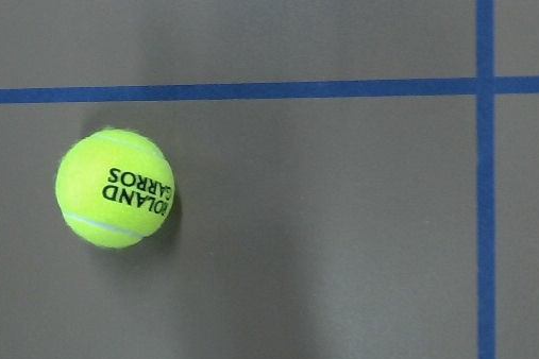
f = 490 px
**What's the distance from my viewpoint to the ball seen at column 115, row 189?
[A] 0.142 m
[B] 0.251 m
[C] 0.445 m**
B

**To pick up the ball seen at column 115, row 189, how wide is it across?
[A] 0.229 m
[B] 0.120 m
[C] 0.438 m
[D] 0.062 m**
D

